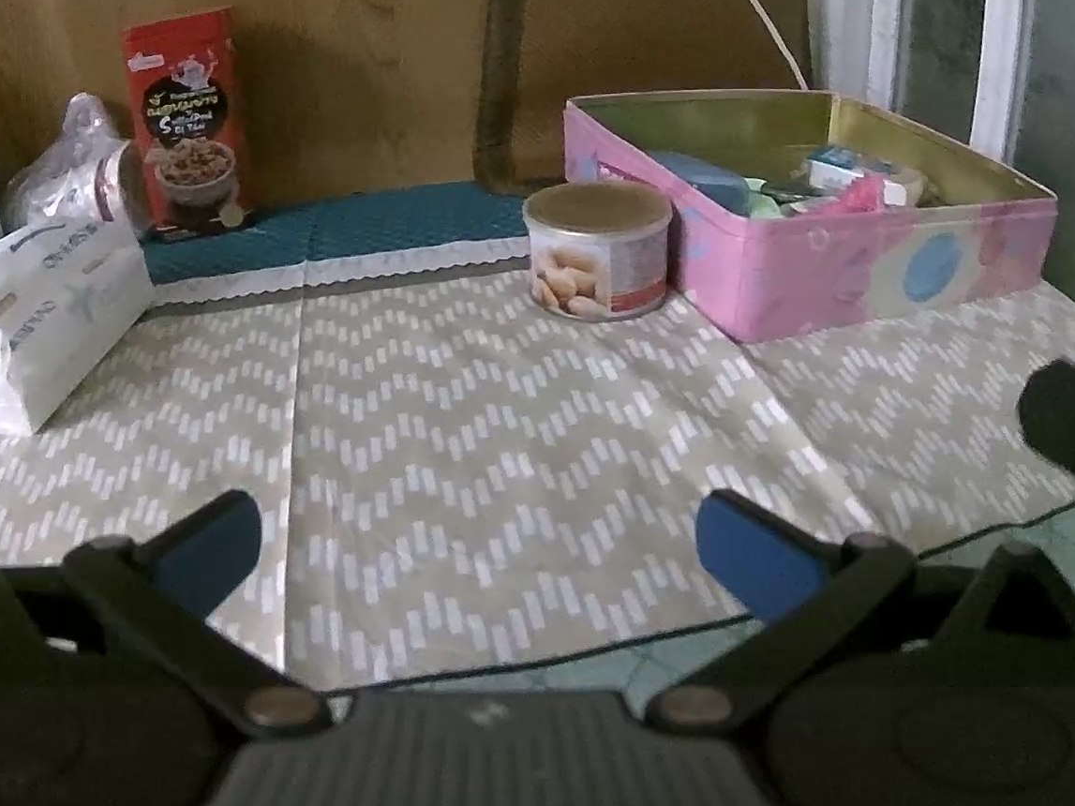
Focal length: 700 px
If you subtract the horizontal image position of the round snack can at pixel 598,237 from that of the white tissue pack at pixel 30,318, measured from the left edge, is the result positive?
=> No.
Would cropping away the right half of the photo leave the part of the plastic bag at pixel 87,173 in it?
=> Yes.
